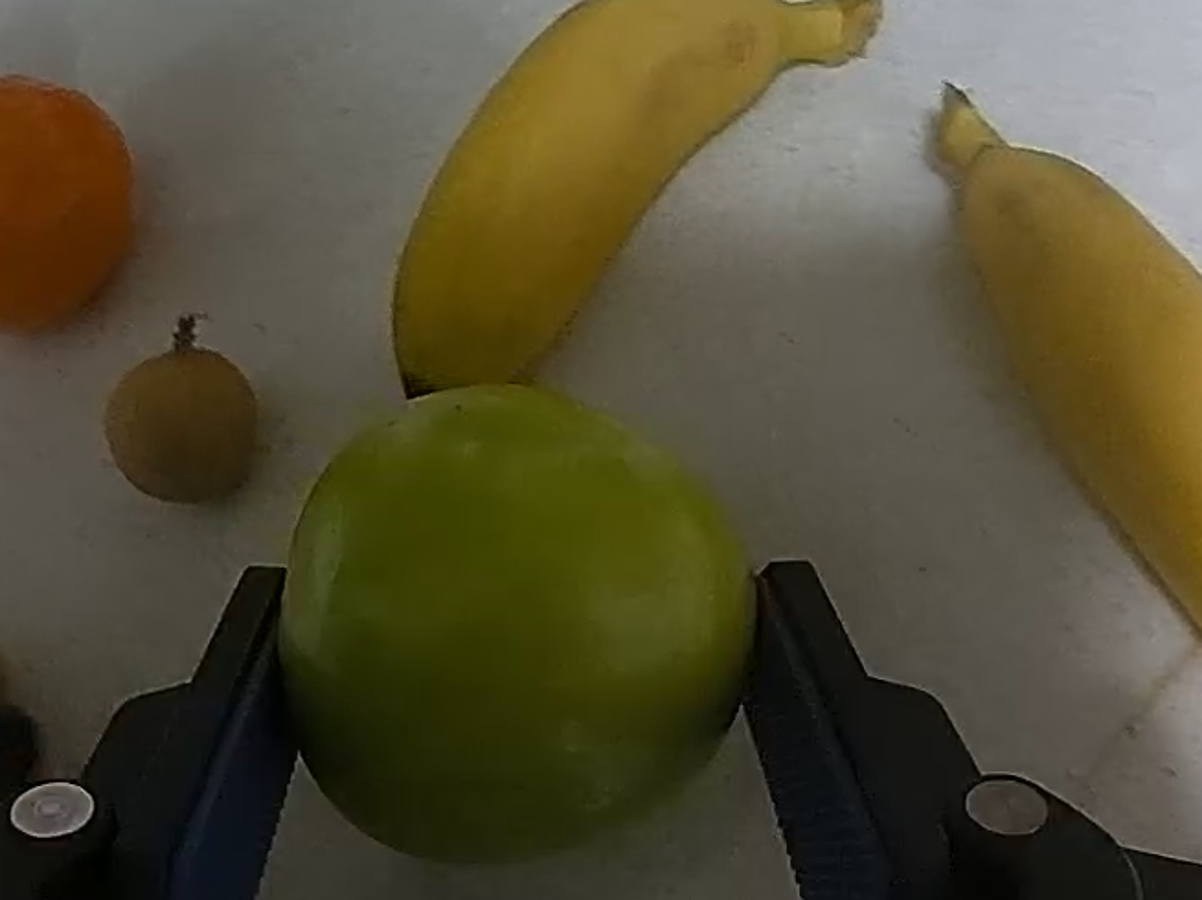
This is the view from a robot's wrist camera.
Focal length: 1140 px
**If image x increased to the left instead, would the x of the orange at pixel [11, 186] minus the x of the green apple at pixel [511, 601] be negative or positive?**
positive

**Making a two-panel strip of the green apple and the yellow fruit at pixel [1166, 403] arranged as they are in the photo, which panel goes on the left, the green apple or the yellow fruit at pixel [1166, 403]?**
the green apple

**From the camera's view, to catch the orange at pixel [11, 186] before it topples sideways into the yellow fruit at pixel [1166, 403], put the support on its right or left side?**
right

